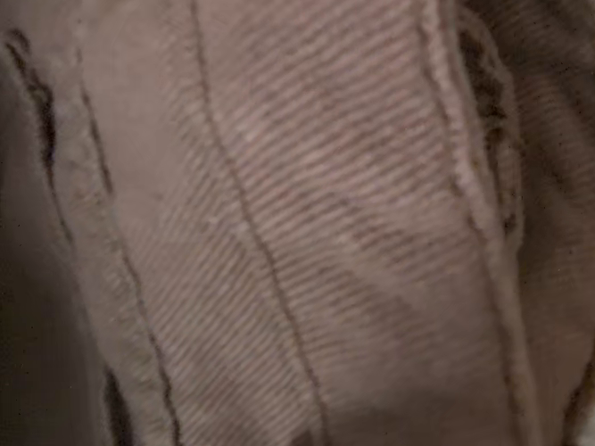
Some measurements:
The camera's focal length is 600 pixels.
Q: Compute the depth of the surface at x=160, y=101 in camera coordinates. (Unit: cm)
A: 9.3 cm
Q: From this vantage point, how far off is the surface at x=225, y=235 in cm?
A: 9.1 cm
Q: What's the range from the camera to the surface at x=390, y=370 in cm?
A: 7.9 cm
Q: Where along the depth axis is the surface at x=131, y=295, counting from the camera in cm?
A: 11.6 cm
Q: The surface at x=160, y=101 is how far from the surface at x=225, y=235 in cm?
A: 2.1 cm
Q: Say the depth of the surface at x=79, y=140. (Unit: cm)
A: 11.8 cm
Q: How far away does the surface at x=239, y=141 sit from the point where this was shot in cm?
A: 8.3 cm
